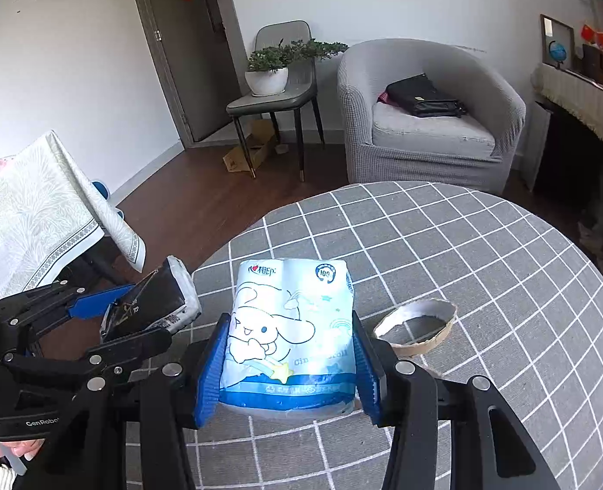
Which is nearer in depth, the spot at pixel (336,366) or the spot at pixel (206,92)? The spot at pixel (336,366)
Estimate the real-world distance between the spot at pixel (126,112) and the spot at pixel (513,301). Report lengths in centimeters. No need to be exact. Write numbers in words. Two hundred twenty-six centimetres
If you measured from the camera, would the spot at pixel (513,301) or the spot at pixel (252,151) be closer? The spot at pixel (513,301)
